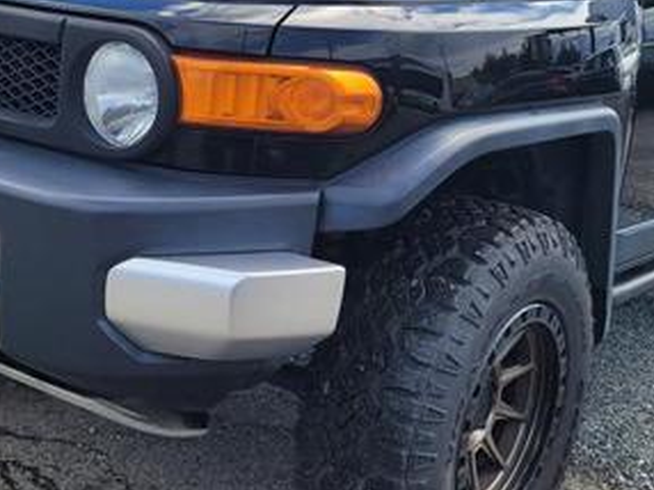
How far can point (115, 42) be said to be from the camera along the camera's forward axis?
200cm

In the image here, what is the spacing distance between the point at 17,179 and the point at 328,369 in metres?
0.72

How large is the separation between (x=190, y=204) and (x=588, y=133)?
3.48ft

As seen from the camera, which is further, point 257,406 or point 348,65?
point 257,406

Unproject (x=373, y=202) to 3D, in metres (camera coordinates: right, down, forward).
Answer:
(0.08, -0.08, 2.00)

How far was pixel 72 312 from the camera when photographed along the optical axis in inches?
75.7

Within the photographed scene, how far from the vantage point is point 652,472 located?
3.22 meters

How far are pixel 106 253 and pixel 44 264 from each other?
12 centimetres

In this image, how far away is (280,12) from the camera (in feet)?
6.56

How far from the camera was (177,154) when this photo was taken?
2.01 meters

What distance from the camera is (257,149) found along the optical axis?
2.00 m

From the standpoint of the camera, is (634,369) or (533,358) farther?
(634,369)

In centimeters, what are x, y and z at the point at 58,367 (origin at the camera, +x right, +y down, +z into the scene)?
(-47, 21, 196)

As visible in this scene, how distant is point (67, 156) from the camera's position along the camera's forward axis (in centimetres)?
208

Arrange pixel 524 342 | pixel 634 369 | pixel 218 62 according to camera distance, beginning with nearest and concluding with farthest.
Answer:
pixel 218 62 < pixel 524 342 < pixel 634 369

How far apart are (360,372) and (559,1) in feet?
3.16

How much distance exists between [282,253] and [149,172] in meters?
0.29

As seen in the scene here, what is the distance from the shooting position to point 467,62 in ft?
7.16

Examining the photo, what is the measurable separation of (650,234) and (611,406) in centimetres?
70

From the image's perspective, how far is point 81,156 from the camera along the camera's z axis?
2.07 metres

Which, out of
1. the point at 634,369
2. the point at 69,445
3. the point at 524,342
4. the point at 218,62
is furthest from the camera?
the point at 634,369

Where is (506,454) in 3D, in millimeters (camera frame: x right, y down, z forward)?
(414, 479, 2616)

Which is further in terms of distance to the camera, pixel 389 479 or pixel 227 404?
pixel 227 404
